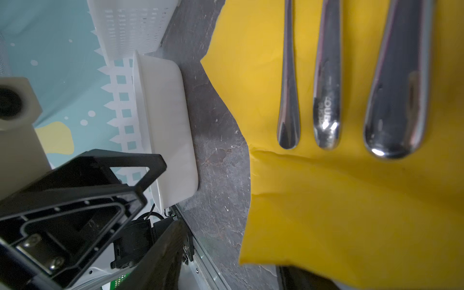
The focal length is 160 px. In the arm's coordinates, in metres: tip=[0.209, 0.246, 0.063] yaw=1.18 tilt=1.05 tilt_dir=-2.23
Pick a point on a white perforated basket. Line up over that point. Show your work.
White perforated basket: pixel (129, 22)
Spot straight below the gripper: (250, 219)
Gap right in the image ≈ -0.218 m
Gap up in the image ≈ 0.165 m
Image right, in the arm's axes = (cos(yaw), sin(yaw)) = (cos(1.18), sin(1.18)) = (0.381, 0.925)
Image up, in the arm's axes = (-sin(yaw), cos(yaw)) = (-0.925, 0.381)
Move = gap right · image right + gap up · image up = -0.218 · (0.381, 0.925) + 0.165 · (-0.925, 0.381) = (-0.236, -0.139) m
New position = tip + move = (0.209, 0.246) + (-0.236, -0.139) = (-0.027, 0.107) m
Length of the move = √((-0.236)² + (-0.139)²) = 0.274 m
Lined up before the move (within 0.02 m)? 0.274 ≥ 0.02, so no
